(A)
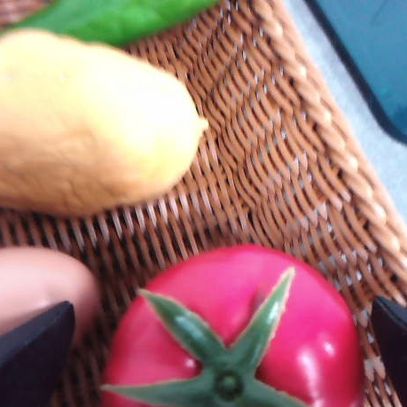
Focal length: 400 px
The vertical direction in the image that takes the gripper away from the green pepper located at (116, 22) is down.
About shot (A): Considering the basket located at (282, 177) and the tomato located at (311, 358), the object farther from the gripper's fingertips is the basket.
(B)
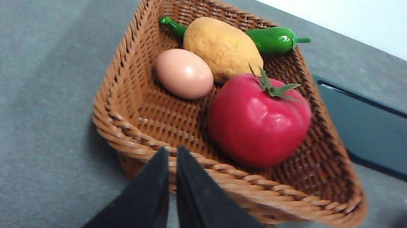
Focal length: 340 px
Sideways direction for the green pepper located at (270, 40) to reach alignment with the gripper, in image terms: left.
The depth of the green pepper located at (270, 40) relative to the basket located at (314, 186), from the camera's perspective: farther.
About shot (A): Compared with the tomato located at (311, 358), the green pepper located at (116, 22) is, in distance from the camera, farther.
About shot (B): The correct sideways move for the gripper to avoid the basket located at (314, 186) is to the left.
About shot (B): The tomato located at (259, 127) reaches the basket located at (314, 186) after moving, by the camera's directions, 45 mm to the right, 47 mm down and 12 mm forward.
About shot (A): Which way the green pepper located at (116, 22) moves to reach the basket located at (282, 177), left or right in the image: right.
